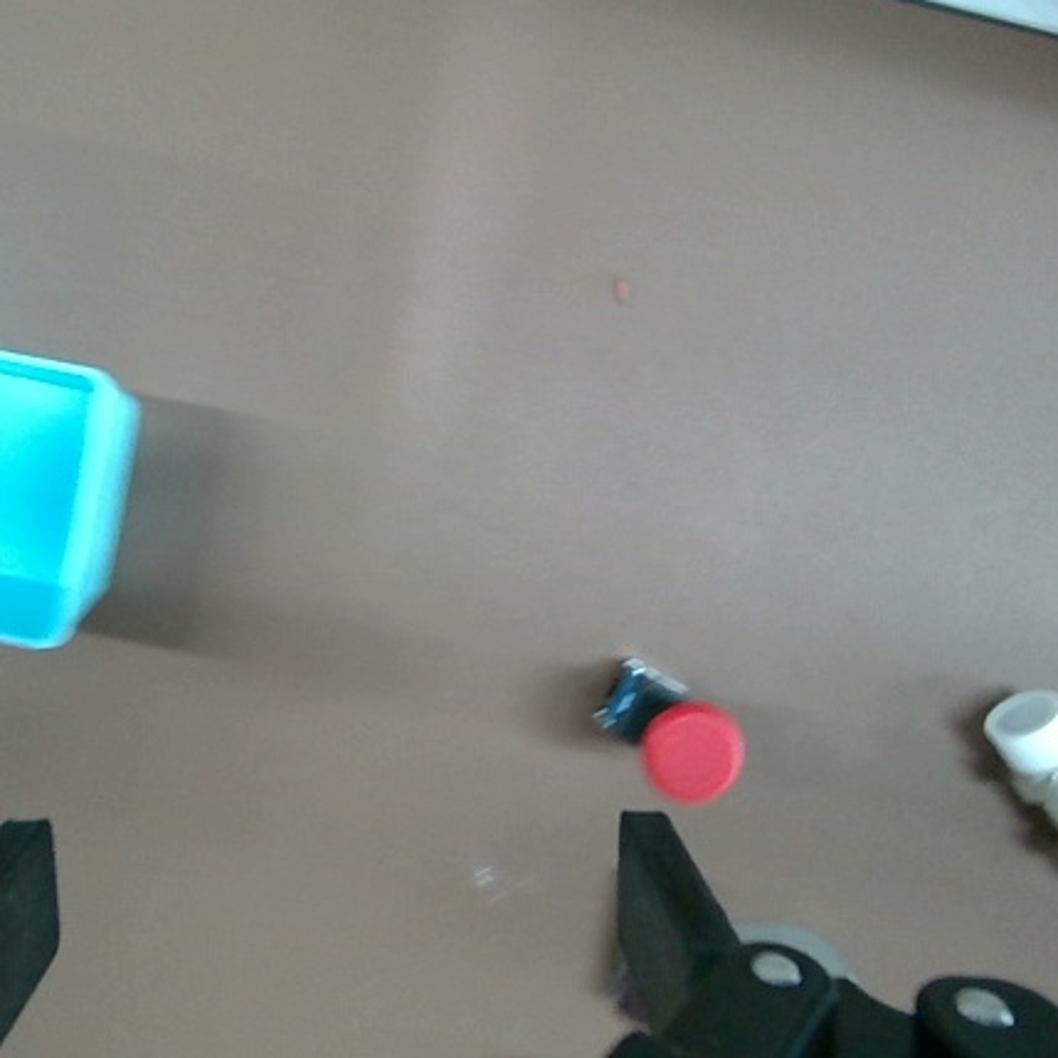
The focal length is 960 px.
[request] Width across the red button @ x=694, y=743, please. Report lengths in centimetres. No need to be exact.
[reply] 4 centimetres
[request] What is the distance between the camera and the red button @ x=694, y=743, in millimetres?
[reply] 360 millimetres
